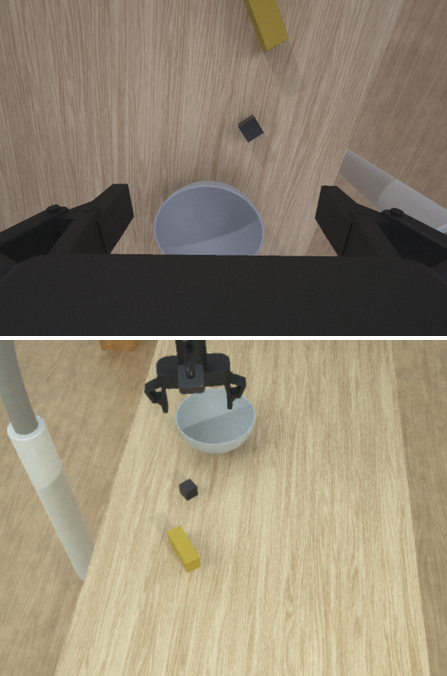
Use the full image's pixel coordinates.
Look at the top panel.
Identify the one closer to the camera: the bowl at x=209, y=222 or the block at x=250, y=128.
block
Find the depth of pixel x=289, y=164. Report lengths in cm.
39.6
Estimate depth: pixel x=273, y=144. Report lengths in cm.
38.2
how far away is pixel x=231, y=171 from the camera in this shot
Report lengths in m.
0.404
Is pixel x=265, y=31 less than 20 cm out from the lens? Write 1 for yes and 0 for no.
0
